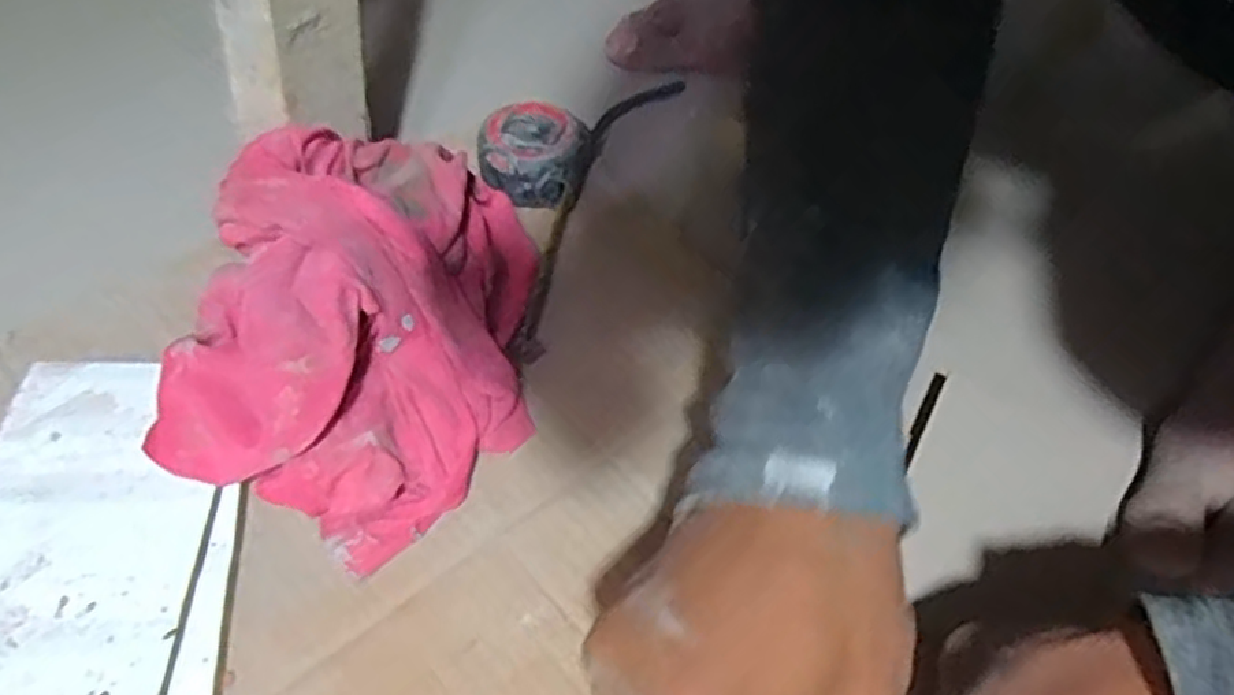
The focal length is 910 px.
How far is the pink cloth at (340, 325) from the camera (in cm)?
40.8
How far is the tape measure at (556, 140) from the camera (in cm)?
54.3
